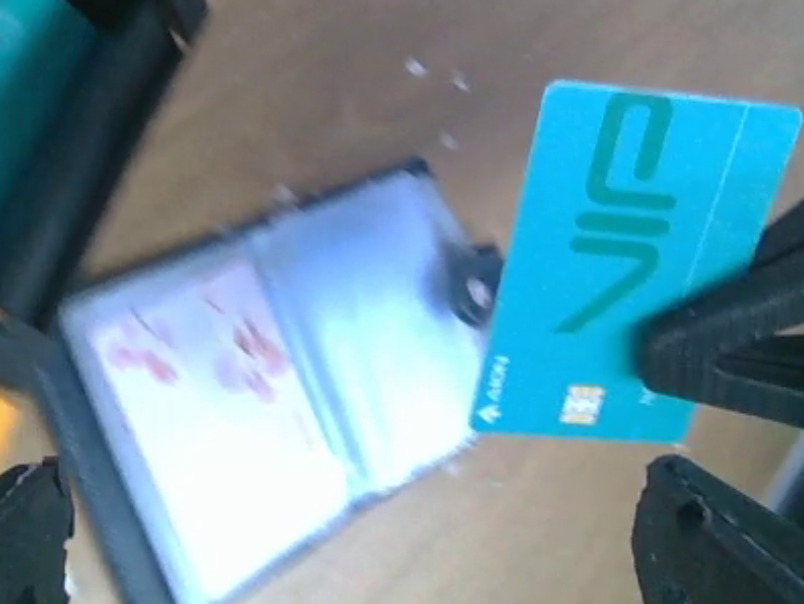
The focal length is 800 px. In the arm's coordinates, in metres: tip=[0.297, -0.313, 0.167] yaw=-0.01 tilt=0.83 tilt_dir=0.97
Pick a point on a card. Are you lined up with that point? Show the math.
Card: pixel (651, 191)
Spot straight below the gripper: (69, 450)
Gap right in the picture ~ 0.082 m
Gap up in the picture ~ 0.054 m
Picture right, in the arm's axes = (cos(yaw), sin(yaw)) = (cos(-0.01), sin(-0.01)) = (1.000, -0.010)
Picture up, in the arm's axes = (-sin(yaw), cos(yaw)) = (0.010, 1.000)
Move = gap right * picture right + gap up * picture up = 0.082 * (1.000, -0.010) + 0.054 * (0.010, 1.000) = (0.083, 0.053) m
New position = tip + move = (0.297, -0.313) + (0.083, 0.053) = (0.380, -0.260) m
Length of the move = sqrt(0.083**2 + 0.053**2) = 0.098 m
Lined up (within 0.02 m)? 0.098 >= 0.02, so no
